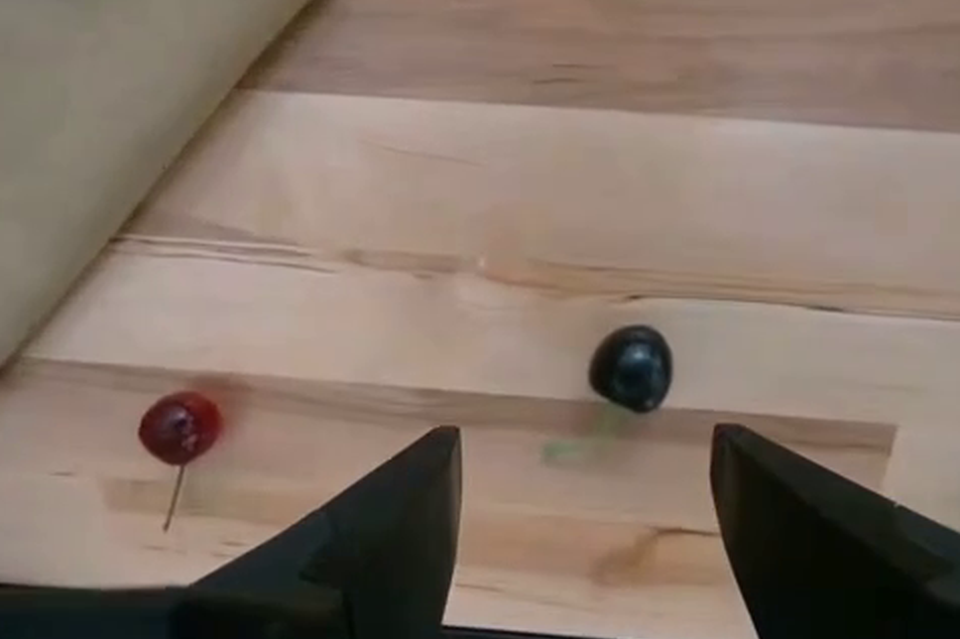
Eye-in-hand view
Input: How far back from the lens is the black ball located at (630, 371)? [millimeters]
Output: 187 millimeters.
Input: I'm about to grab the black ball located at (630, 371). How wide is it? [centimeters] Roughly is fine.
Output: 2 centimeters.
